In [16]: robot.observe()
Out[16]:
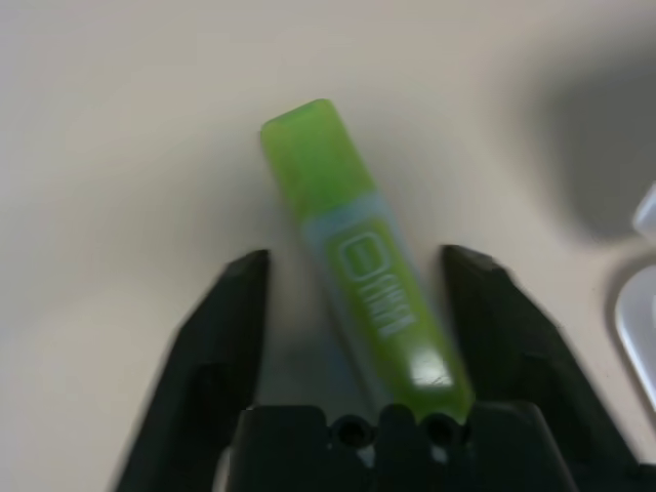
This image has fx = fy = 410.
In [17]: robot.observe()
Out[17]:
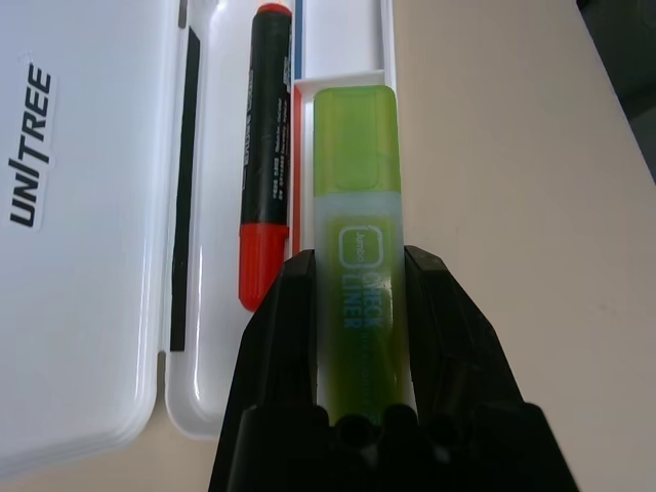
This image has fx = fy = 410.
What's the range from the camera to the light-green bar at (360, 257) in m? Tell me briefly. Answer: Roughly 0.105 meters.
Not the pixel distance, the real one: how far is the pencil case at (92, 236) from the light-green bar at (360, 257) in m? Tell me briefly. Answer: Roughly 0.096 meters.
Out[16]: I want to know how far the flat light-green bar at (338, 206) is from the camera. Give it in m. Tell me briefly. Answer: Close to 0.116 meters.
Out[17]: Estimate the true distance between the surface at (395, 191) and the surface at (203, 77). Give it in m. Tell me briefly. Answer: approx 0.120 meters
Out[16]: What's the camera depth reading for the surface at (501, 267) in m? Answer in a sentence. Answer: It's about 0.098 meters away.
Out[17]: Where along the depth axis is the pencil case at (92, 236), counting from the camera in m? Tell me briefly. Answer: Roughly 0.139 meters.
